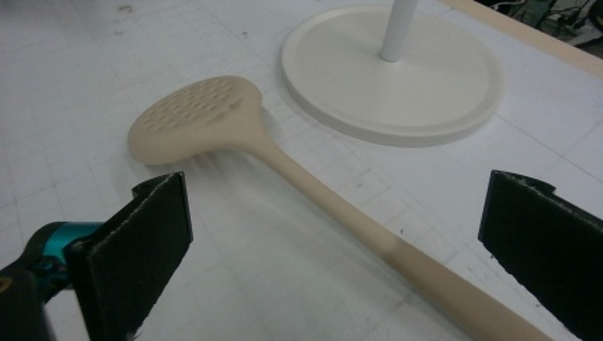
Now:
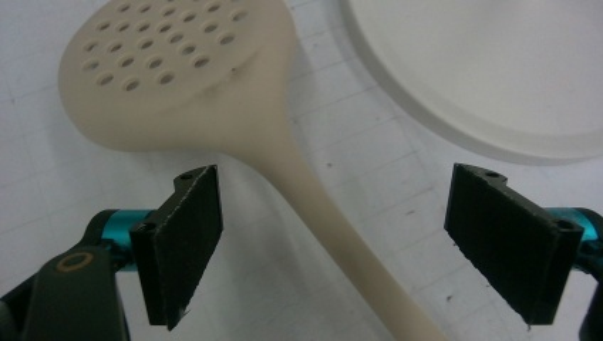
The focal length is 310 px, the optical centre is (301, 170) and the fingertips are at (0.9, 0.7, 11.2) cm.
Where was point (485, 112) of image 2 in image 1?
[388, 120]
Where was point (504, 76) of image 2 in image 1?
[394, 101]
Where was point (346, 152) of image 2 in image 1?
[309, 160]
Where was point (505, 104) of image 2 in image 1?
[399, 114]
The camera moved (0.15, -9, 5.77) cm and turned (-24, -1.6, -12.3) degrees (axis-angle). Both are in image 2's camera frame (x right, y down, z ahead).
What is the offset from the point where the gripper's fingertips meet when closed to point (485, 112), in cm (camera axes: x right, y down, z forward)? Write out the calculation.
Match in image 1: (388, 120)
Lens distortion: small
With the camera's turn undone = (388, 120) rotated by (24, 1.6, 12.3) degrees = (438, -6)
Shift in y = -6 − 112 = -118 px
Pixels from centre = -6 − 170 = -176 px
Depth = (focal length × move down − pixels from centre × move ahead) / shift = (310 × (-9) − (-176) × 5.77) / (-118) = (-2790 − (-1015.52)) / (-118) = -1774.48 / (-118) = 15.0 cm
Right of the camera = (x − centre x) × depth / focal length = (485 − 301) × 15.0 / 310 = 8.9 cm
Down from the camera = (y − centre y) × depth / focal length = (112 − 170) × 15.0 / 310 = -2.8 cm
From the fingertips = (right, down, depth) − fingertips = (8.9, -2.8, 15.0) − (0.9, 0.7, 11.2) = (8.0, -3.5, 3.8) cm
Between the fingers? no
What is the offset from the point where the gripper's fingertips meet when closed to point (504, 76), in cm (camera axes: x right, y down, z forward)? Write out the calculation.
Match in image 1: (394, 101)
Lens distortion: small
With the camera's turn undone = (394, 101) rotated by (24, 1.6, 12.3) degrees = (454, -30)
Shift in y = -30 − 76 = -106 px
Pixels from centre = -30 − 170 = -200 px
Depth = (focal length × move down − pixels from centre × move ahead) / shift = (310 × (-9) − (-200) × 5.77) / (-106) = (-2790 − (-1154)) / (-106) = -1636 / (-106) = 15.4 cm
Right of the camera ≈ 10.2 cm
Down from the camera ≈ -4.8 cm
From the fingertips = (right, down, depth) − fingertips = (10.2, -4.8, 15.4) − (0.9, 0.7, 11.2) = (9.3, -5.5, 4.2) cm
Between the fingers? no
